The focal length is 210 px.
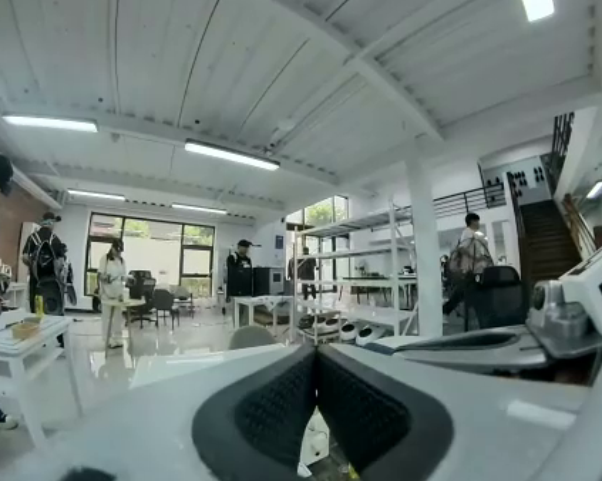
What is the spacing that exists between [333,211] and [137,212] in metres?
4.494

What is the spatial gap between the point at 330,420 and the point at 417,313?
2857 mm

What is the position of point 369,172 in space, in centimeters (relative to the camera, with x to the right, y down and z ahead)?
(107.8, -107.9, 321.6)

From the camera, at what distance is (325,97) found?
78.20 inches

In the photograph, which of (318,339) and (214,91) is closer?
(214,91)

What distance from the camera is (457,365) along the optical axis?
0.305 ft

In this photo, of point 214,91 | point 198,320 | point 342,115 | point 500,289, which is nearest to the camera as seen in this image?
point 500,289

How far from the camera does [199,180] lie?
3.922 m

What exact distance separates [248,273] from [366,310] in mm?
1900

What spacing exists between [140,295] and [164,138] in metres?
3.064

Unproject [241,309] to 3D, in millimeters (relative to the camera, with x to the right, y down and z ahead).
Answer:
(-987, 1133, 3398)

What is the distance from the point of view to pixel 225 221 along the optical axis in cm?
489.5

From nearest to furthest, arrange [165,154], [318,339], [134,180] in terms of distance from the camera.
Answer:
[318,339]
[165,154]
[134,180]

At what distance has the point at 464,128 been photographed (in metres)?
2.005

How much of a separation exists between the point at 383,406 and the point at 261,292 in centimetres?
342.0

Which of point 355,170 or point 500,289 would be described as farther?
point 355,170

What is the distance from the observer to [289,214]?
4.840m

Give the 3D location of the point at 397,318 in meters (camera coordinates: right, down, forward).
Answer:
(1.053, 0.859, 2.146)

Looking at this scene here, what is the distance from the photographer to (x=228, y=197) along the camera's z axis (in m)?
4.558

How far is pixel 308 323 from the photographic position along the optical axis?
132.92 inches

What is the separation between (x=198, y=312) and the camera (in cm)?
458.8

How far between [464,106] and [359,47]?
4.791 ft

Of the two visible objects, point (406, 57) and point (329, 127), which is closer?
point (406, 57)
